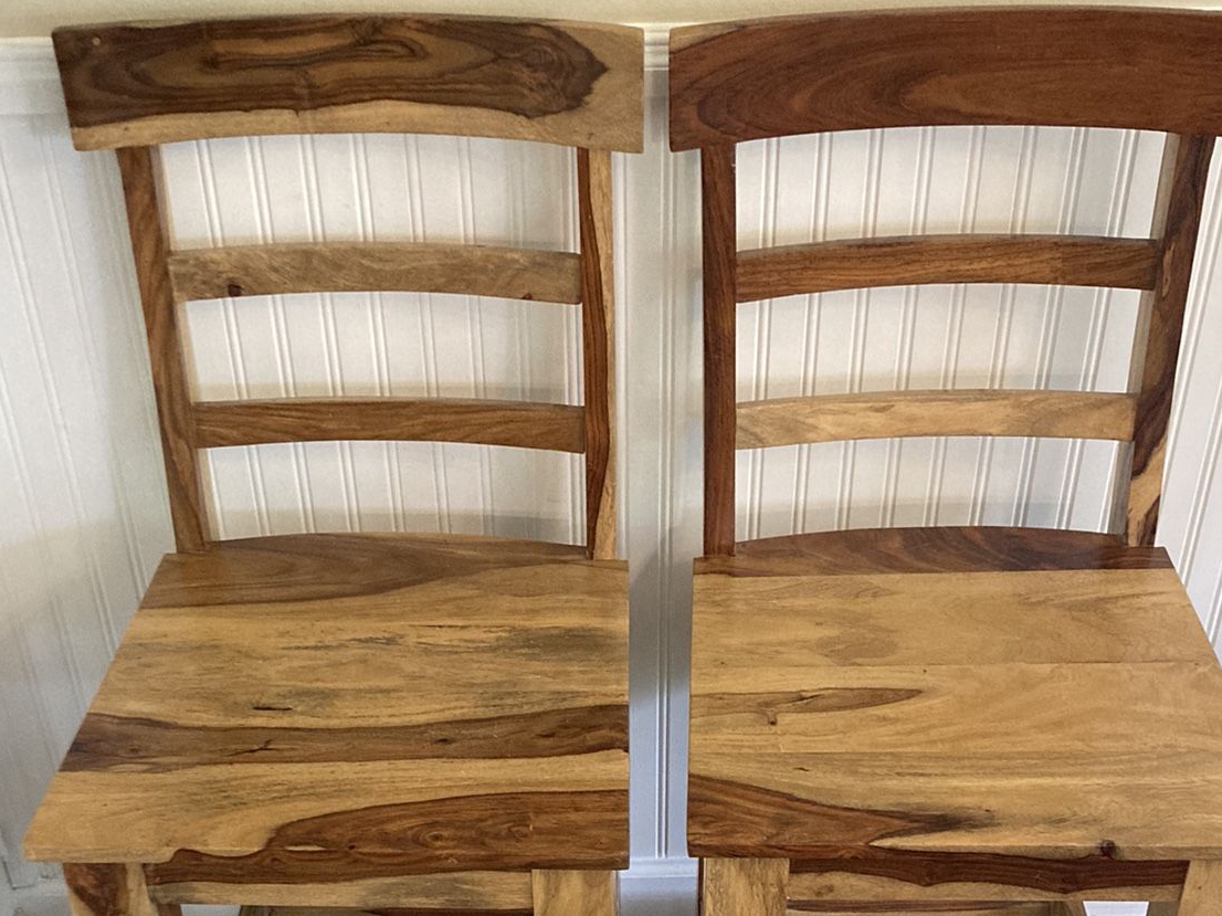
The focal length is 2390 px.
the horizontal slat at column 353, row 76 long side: 0.44 m
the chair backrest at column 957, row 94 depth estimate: 1.81 m
